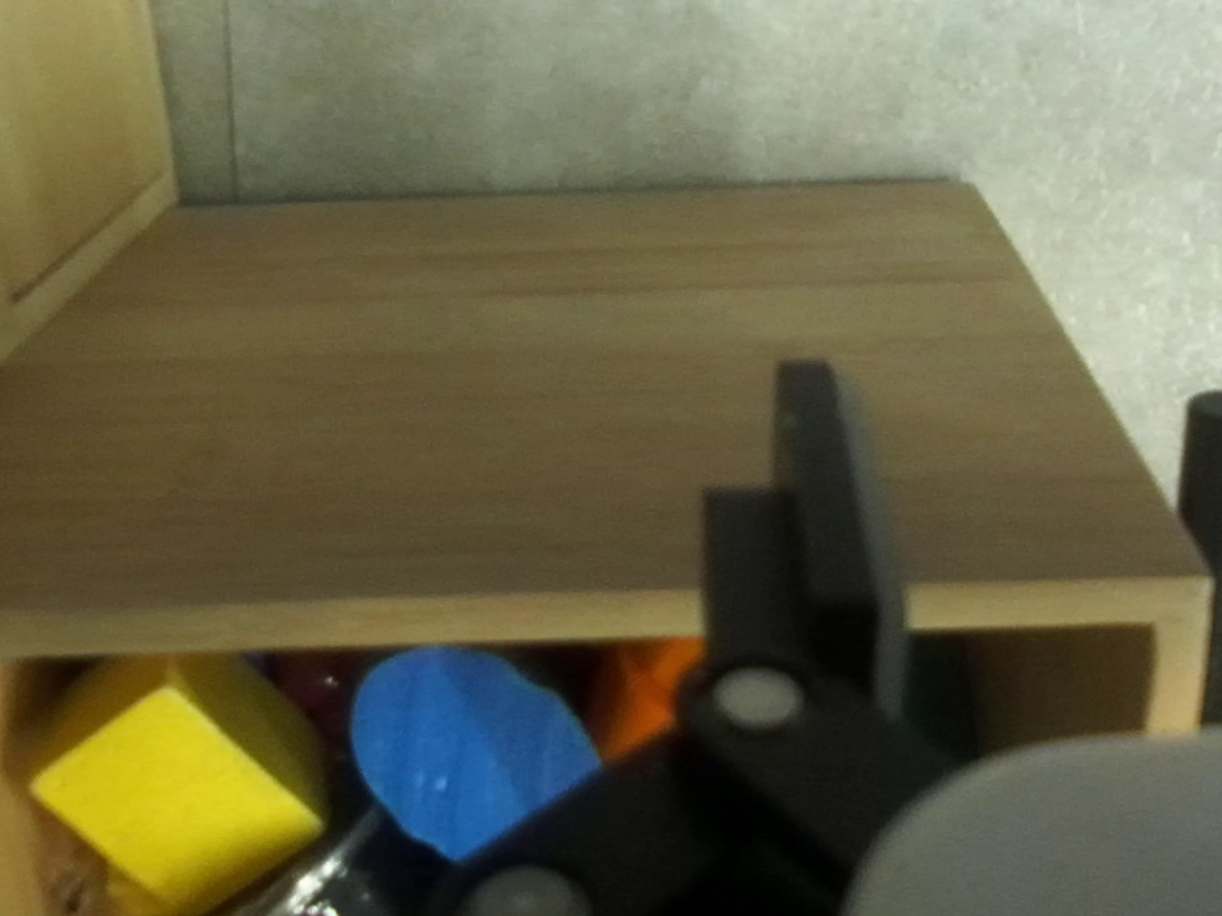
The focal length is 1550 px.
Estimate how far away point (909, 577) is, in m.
0.16
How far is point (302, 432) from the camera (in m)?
0.20
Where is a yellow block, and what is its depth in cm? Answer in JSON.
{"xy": [177, 777], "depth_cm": 26.0}
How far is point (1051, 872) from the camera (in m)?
0.08
